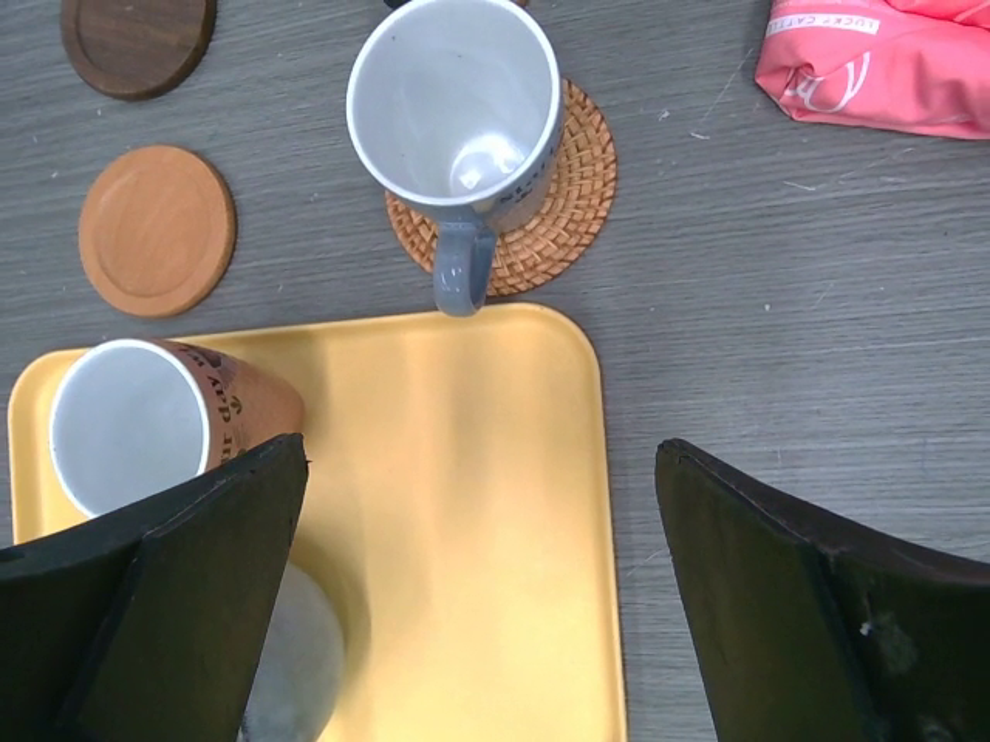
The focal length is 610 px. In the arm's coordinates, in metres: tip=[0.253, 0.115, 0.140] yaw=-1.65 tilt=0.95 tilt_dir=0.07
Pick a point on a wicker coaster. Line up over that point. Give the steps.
Wicker coaster: at (534, 254)
Spot straight below the gripper: (541, 434)
Offset right in the picture: about -0.001 m
Offset up in the picture: about 0.081 m
Picture right, in the arm's axes = (cos(yaw), sin(yaw)) = (cos(-1.65), sin(-1.65)) = (-0.079, -0.997)
Picture up, in the arm's axes = (-sin(yaw), cos(yaw)) = (0.997, -0.079)
Move = offset right * picture right + offset up * picture up = -0.001 * (-0.079, -0.997) + 0.081 * (0.997, -0.079) = (0.081, -0.005) m
New position = tip + move = (0.253, 0.115) + (0.081, -0.005) = (0.334, 0.110) m
Distance to move = sqrt(0.081^2 + (-0.005)^2) = 0.081 m
Lined up before moving (within 0.02 m)? 0.081 >= 0.02, so no
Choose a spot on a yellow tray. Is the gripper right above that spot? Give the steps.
Yellow tray: at (455, 534)
Spot straight below the gripper: (541, 434)
Offset right in the picture: about -0.040 m
Offset up in the picture: about -0.045 m
Picture right, in the arm's axes = (cos(yaw), sin(yaw)) = (cos(-1.65), sin(-1.65)) = (-0.079, -0.997)
Picture up, in the arm's axes = (-sin(yaw), cos(yaw)) = (0.997, -0.079)
Move = offset right * picture right + offset up * picture up = -0.040 * (-0.079, -0.997) + (-0.045) * (0.997, -0.079) = (-0.042, 0.043) m
New position = tip + move = (0.253, 0.115) + (-0.042, 0.043) = (0.211, 0.158) m
Distance to move = sqrt((-0.042)^2 + 0.043^2) = 0.060 m
Lined up (within 0.02 m)? 0.060 >= 0.02, so no
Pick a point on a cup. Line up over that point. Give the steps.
Cup: at (455, 104)
Spot straight below the gripper: (541, 434)
Offset right in the picture: about -0.029 m
Offset up in the picture: about 0.134 m
Picture right, in the arm's axes = (cos(yaw), sin(yaw)) = (cos(-1.65), sin(-1.65)) = (-0.079, -0.997)
Picture up, in the arm's axes = (-sin(yaw), cos(yaw)) = (0.997, -0.079)
Move = offset right * picture right + offset up * picture up = -0.029 * (-0.079, -0.997) + 0.134 * (0.997, -0.079) = (0.136, 0.018) m
New position = tip + move = (0.253, 0.115) + (0.136, 0.018) = (0.389, 0.133) m
Distance to move = sqrt(0.136^2 + 0.018^2) = 0.137 m
Lined up before moving (within 0.02 m)? 0.137 >= 0.02, so no
